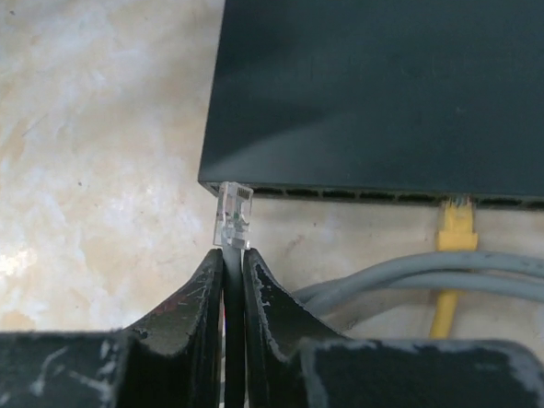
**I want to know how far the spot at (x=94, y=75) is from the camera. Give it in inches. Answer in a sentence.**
The depth at the spot at (x=94, y=75) is 8.4 in.

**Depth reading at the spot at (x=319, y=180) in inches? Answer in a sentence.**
From the viewpoint of this photo, the spot at (x=319, y=180) is 5.9 in away.

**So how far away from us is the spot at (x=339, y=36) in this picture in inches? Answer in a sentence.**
The depth of the spot at (x=339, y=36) is 6.5 in.

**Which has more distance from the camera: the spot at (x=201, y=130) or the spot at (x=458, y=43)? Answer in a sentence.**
As for the spot at (x=458, y=43) and the spot at (x=201, y=130), the farther away is the spot at (x=201, y=130).

